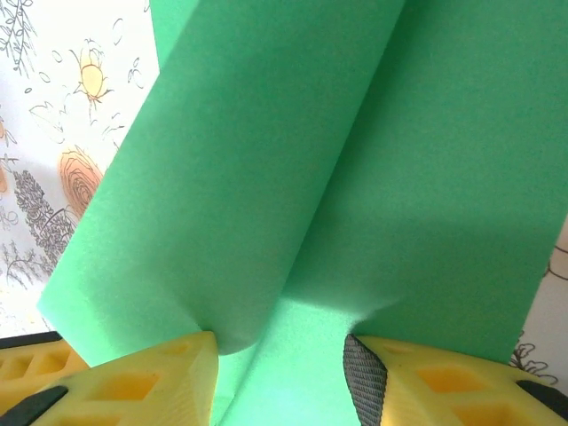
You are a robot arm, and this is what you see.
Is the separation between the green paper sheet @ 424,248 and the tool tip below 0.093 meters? yes
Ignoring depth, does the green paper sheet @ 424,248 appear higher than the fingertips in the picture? yes
